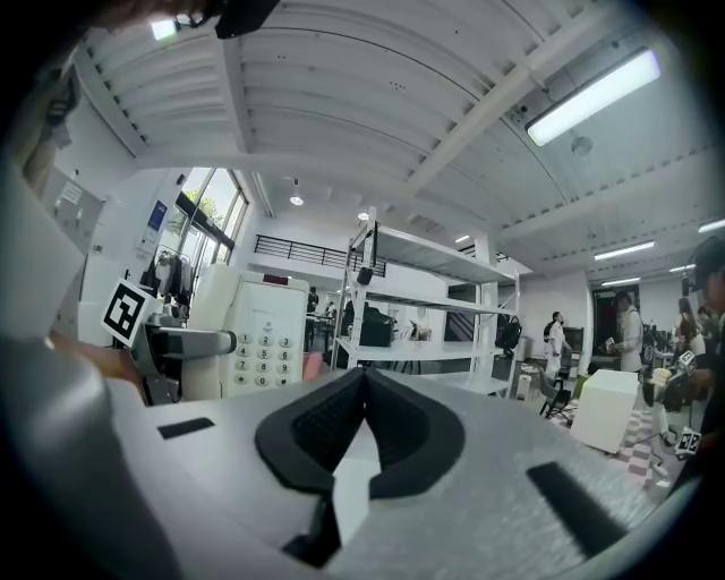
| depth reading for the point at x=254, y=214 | 6.00 m |
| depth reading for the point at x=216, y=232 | 4.10 m |
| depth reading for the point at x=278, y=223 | 6.76 m |
